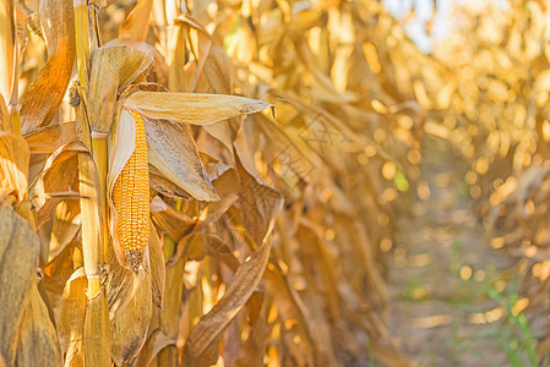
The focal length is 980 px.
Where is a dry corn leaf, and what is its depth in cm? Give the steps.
Position in the image: (192, 107)
Edge pixels: (124, 103), (271, 105)
Size in pixels = sqrt((271 - 124)^2 + (105 - 103)^2) = 147 px
Real size: about 18.1 cm
Depth = focal length * real size / size in pixels = 980 * 18.1 / 147 = 120.7 cm
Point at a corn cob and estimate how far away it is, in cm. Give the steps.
Position in the image: (134, 201)
Edge pixels: (132, 269), (137, 114)
Size in pixels = sqrt((137 - 132)^2 + (269 - 114)^2) = 155 px
Real size: about 18.2 cm
Depth = focal length * real size / size in pixels = 980 * 18.2 / 155 = 115.1 cm
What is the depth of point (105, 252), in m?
1.191
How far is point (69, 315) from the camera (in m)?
1.209
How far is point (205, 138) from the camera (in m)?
1.486
